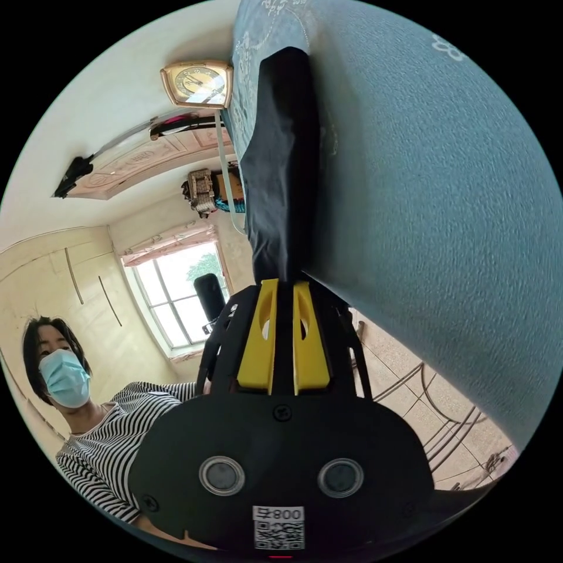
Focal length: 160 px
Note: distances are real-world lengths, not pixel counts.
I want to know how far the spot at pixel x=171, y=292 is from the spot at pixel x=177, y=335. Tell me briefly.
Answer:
That's roughly 4.1ft.
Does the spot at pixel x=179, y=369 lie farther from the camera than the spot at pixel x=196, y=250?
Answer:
yes
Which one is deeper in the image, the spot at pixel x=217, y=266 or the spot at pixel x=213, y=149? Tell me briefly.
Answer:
Farther: the spot at pixel x=217, y=266
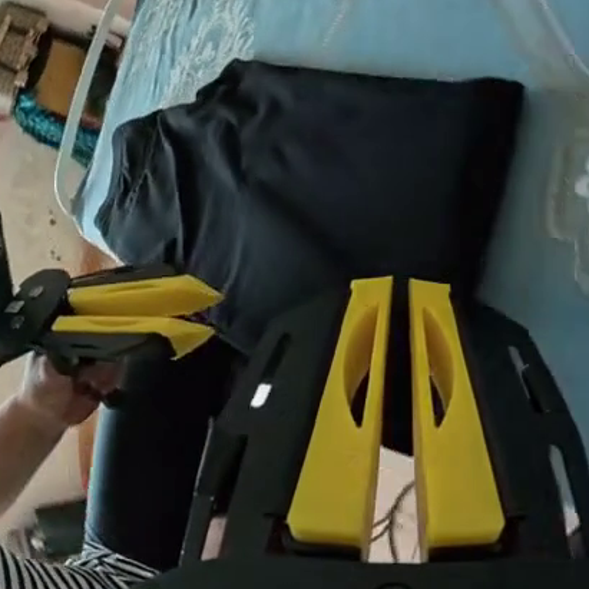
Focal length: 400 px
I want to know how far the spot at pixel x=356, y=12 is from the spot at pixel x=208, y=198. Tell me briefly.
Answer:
That's roughly 0.8ft.
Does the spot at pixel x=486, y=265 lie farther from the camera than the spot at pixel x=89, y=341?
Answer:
no
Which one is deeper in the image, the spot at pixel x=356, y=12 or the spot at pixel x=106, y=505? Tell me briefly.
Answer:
Farther: the spot at pixel x=106, y=505
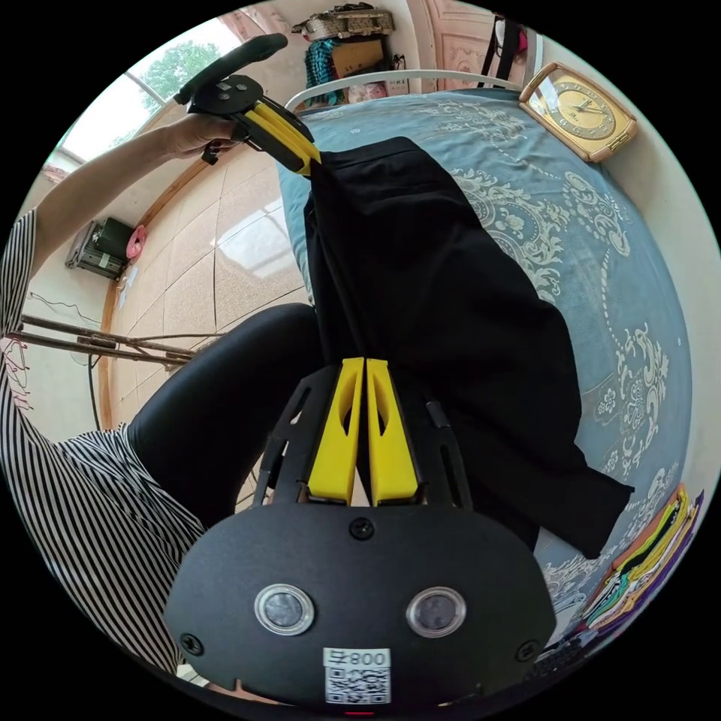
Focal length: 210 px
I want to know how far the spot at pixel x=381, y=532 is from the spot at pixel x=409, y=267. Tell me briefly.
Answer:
That's roughly 0.9ft.
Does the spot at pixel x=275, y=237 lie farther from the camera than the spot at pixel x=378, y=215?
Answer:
yes
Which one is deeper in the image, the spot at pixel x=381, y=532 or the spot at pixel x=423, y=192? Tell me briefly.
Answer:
Farther: the spot at pixel x=423, y=192
